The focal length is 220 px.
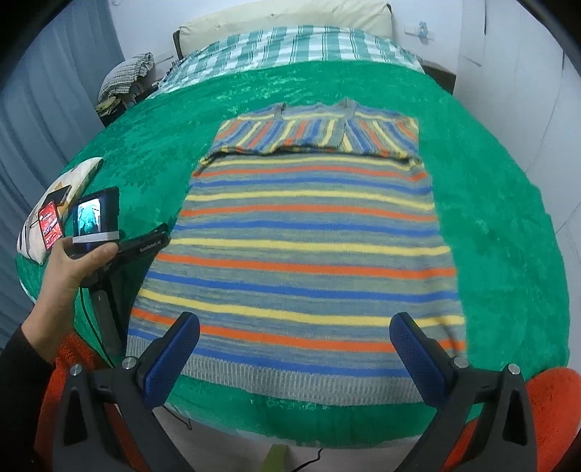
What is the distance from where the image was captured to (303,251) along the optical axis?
0.248 metres

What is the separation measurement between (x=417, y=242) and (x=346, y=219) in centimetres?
9.2

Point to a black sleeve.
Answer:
(18, 374)

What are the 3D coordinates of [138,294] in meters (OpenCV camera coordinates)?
(-0.201, 0.062, 0.238)

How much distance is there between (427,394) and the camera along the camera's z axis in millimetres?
64

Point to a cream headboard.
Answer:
(283, 18)

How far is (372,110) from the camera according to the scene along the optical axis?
1.298 feet

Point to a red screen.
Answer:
(50,223)

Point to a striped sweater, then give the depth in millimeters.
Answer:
[309,232], 260 millimeters

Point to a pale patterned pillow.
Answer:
(83, 172)

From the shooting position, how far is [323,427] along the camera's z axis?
0.508 ft

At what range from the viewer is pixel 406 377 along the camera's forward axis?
16.6 cm

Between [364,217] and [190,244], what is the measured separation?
0.222m

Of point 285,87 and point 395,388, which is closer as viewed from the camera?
point 395,388

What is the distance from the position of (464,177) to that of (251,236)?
351 mm

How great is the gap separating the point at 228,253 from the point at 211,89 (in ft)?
2.664

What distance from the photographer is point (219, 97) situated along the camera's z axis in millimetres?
592

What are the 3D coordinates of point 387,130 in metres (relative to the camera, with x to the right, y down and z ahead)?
(0.175, -0.217, 0.349)

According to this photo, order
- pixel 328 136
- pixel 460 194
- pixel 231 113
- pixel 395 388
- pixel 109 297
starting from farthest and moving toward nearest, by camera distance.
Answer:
1. pixel 231 113
2. pixel 328 136
3. pixel 460 194
4. pixel 109 297
5. pixel 395 388

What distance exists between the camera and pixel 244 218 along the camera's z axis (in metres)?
0.283

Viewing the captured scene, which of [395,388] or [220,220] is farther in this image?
[220,220]

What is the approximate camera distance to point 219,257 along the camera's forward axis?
25.6 centimetres

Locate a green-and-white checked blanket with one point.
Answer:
(290, 47)
